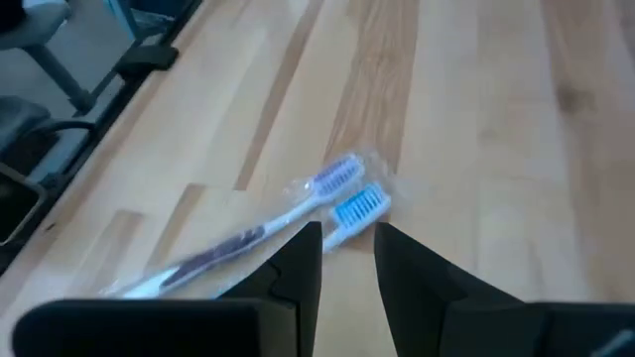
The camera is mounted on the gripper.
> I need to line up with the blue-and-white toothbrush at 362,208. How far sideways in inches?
I'd say 0.5 inches right.
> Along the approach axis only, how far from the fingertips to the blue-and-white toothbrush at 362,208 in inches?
That'd be 2.4 inches.
